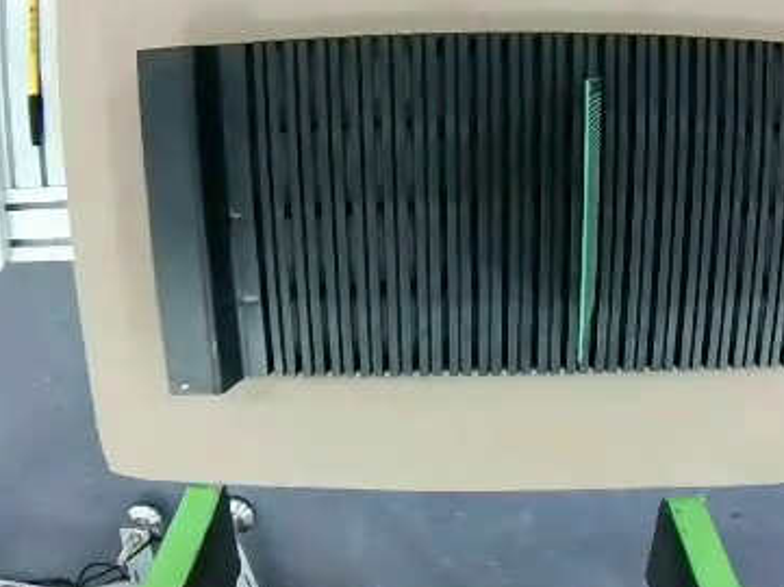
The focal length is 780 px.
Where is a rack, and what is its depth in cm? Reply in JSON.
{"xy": [392, 207], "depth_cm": 38.8}
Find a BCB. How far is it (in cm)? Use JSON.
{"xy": [589, 216], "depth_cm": 37.4}
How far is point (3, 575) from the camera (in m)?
1.575
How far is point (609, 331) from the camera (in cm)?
40.6
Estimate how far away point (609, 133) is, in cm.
37.8
